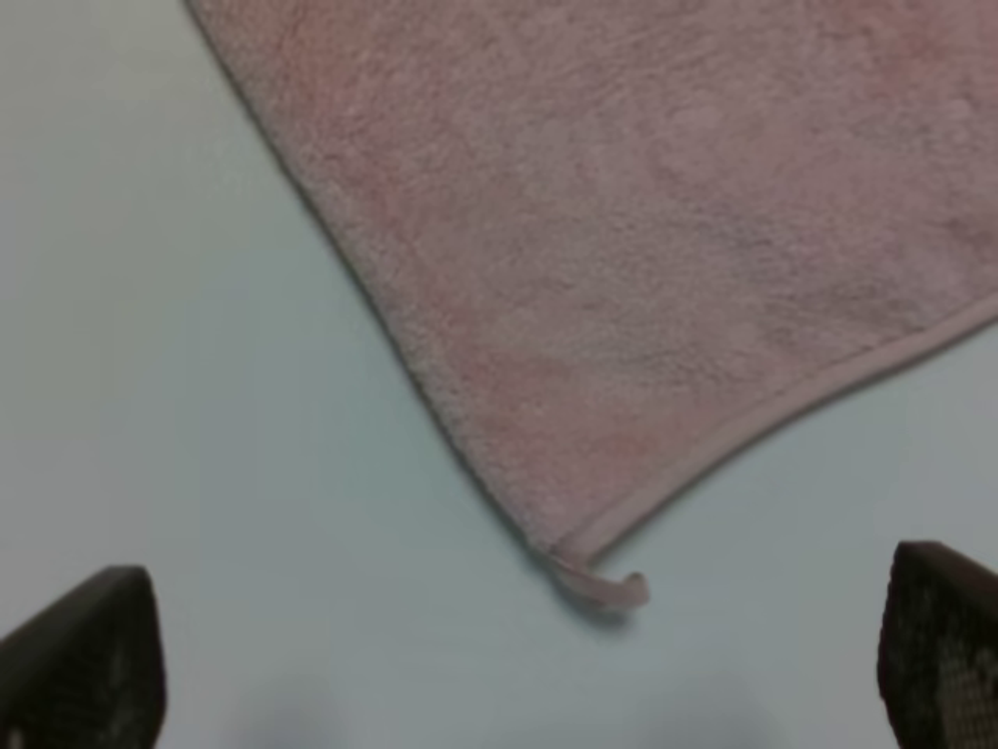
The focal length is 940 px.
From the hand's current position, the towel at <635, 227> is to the right.
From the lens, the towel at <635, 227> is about 0.205 m away.
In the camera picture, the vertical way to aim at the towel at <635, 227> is up.
